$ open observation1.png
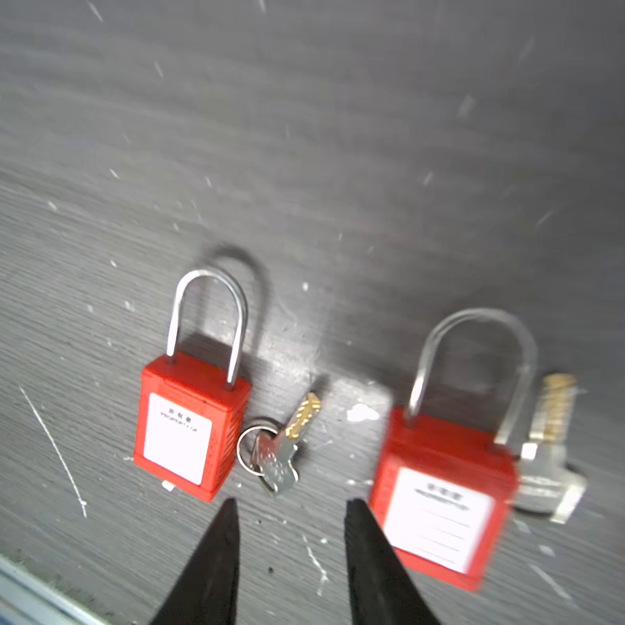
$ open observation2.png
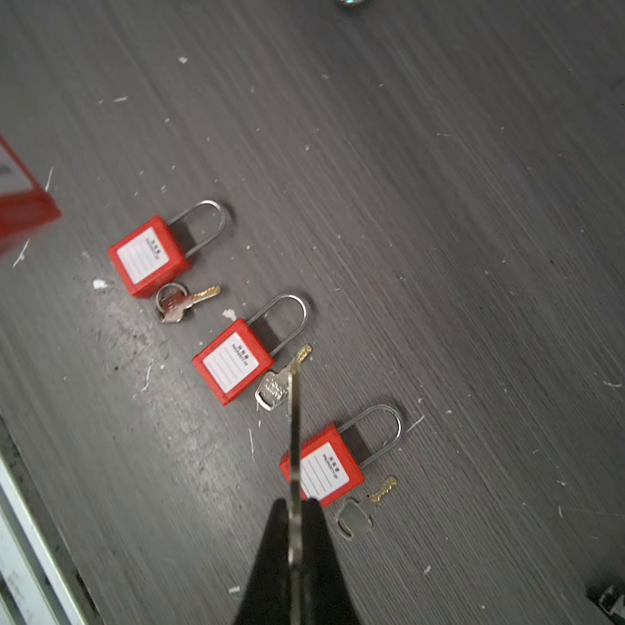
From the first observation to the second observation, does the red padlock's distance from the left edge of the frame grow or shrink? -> Shrink.
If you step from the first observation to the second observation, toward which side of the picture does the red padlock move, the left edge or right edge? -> Left edge.
